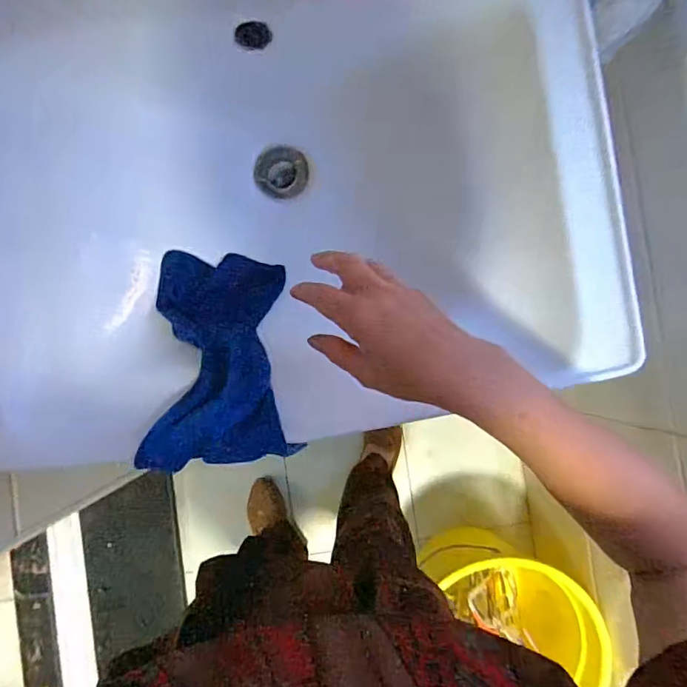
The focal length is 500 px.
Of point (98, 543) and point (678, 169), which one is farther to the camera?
point (98, 543)

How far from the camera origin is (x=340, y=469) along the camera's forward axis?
140.9cm

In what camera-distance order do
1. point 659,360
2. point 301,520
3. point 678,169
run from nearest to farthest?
point 678,169 → point 659,360 → point 301,520

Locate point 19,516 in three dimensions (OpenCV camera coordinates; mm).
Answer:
(-416, 222, 641)

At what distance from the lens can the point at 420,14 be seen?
0.44 meters

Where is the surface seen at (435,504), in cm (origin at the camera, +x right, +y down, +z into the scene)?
(23.0, 40.3, 124.8)

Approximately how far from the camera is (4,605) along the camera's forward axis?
1319 mm

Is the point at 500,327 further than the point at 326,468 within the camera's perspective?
No

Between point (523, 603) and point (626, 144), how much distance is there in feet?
3.03

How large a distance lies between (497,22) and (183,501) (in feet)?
3.81

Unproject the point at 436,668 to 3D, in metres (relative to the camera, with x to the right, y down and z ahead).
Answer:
(0.053, 0.185, 0.284)

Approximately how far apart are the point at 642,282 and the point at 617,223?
0.30m

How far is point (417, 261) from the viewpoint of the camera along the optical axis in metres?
0.48

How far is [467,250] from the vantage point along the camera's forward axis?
1.490 ft

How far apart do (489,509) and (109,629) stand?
37.28 inches

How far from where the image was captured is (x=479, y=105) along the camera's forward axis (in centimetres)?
43.8

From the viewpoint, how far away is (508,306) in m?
0.44

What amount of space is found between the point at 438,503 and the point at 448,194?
3.155ft

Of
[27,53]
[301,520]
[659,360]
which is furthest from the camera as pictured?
[301,520]

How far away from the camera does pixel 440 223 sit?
1.535 feet

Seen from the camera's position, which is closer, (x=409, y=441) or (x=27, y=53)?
(x=27, y=53)

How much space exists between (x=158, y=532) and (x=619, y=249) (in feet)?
3.87

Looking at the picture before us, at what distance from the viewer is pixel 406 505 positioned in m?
1.23
